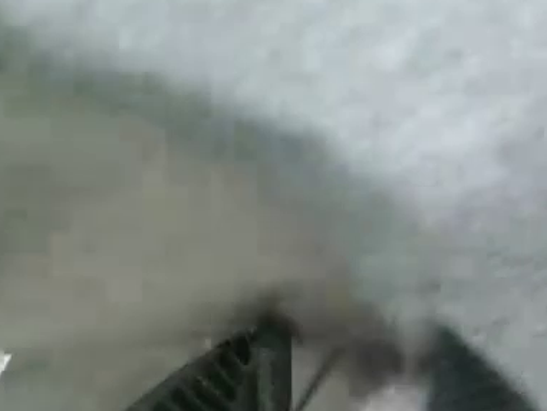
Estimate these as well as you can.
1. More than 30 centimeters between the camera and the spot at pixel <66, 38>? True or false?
false
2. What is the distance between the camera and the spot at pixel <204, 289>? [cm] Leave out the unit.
15.1
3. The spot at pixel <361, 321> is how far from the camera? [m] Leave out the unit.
0.164
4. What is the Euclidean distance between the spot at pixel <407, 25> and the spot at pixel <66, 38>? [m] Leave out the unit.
0.075
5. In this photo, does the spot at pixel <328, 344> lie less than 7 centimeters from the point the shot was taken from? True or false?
false
